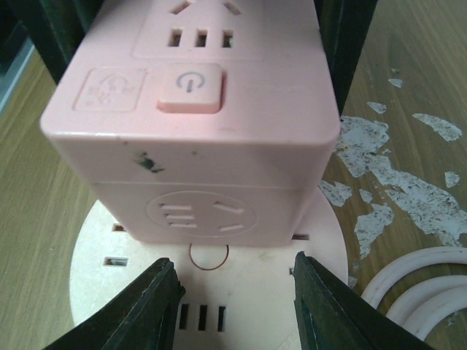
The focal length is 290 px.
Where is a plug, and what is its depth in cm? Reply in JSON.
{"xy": [192, 109], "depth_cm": 5.5}
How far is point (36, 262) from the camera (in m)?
0.133
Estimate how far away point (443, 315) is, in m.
0.117
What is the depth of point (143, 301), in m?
0.066
